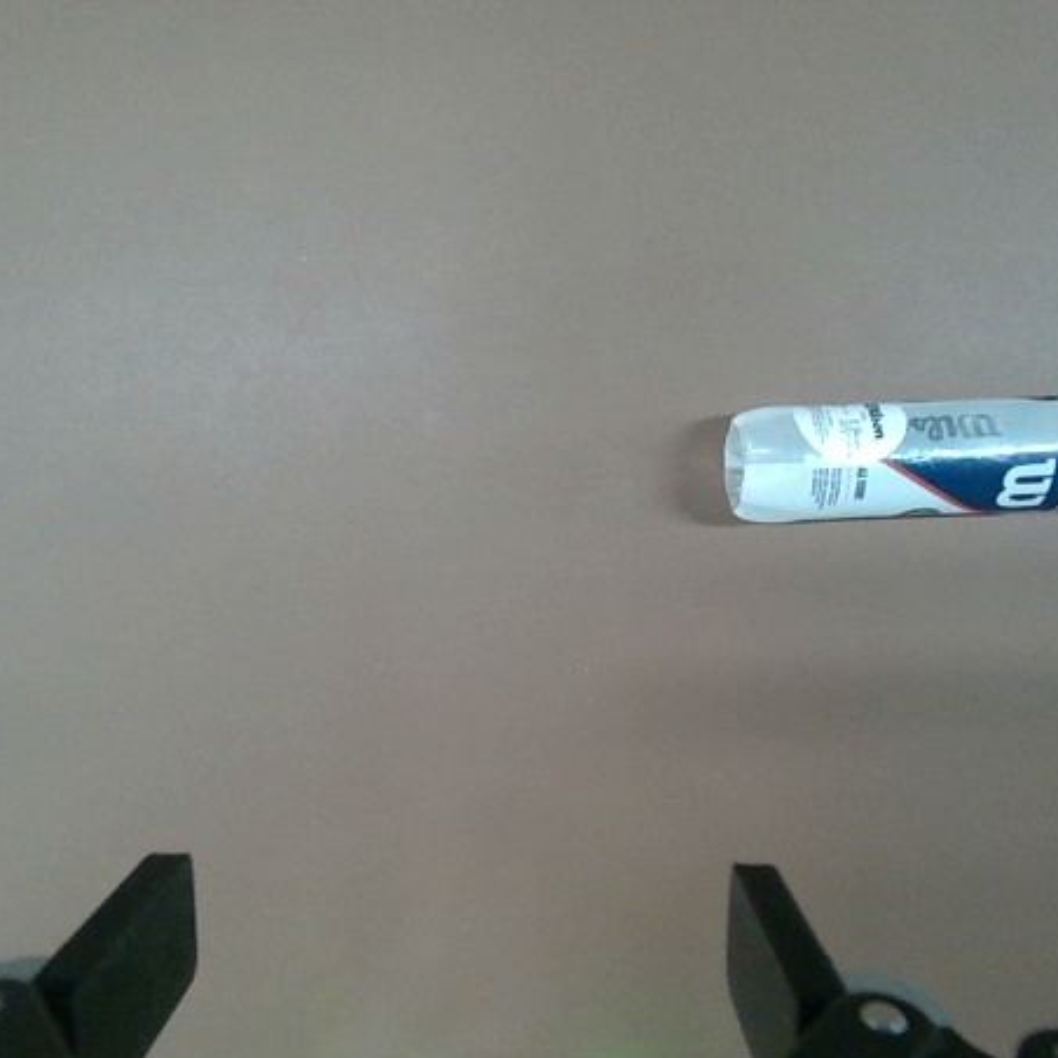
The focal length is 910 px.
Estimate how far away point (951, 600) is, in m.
0.645
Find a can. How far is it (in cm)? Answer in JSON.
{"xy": [972, 455], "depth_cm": 55.8}
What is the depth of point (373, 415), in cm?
63.6
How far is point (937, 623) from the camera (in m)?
0.648
